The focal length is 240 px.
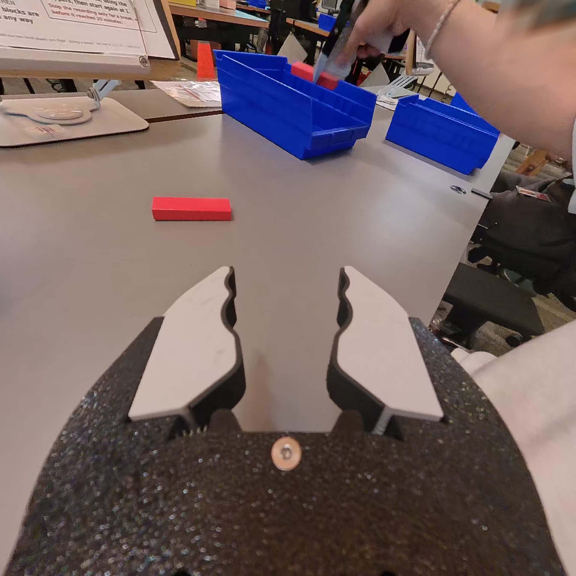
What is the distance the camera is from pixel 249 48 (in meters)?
4.587

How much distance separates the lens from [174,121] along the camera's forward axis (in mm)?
487

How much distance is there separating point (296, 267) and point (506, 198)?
41.23 inches

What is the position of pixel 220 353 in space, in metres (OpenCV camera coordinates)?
(-0.021, 0.020, 0.075)

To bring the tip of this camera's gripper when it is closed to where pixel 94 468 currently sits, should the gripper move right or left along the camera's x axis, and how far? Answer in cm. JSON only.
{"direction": "left", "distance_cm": 4.0}

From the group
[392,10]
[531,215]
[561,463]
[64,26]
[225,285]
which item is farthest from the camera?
[531,215]

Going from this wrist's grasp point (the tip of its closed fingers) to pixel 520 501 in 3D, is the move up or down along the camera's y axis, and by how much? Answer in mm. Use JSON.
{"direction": "down", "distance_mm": 51}

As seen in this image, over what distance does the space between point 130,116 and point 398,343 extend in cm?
60.5

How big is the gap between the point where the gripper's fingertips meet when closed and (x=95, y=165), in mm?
374

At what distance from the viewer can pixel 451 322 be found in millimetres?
400

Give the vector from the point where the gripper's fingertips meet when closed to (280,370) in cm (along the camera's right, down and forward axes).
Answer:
(-0.6, 8.0, 6.0)

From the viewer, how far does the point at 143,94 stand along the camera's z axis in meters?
0.544

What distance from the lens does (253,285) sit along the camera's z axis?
256 millimetres

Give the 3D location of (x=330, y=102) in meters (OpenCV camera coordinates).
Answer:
(0.100, -0.440, 0.572)

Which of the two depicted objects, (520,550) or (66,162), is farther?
(66,162)

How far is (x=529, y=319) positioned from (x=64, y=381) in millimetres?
538

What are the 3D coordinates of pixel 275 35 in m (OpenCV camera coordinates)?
(-0.154, -3.048, 2.915)

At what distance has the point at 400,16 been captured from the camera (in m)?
0.341

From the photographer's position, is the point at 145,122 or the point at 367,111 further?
the point at 367,111

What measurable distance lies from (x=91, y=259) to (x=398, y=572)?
0.301 m

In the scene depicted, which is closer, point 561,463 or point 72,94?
point 561,463

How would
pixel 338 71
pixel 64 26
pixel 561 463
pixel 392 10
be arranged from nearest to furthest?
pixel 561 463 < pixel 64 26 < pixel 392 10 < pixel 338 71

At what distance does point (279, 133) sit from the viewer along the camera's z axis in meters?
0.482

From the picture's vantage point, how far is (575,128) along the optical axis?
301 millimetres

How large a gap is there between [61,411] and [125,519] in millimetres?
175

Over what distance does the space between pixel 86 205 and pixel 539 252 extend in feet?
4.092

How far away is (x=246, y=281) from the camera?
25.7cm
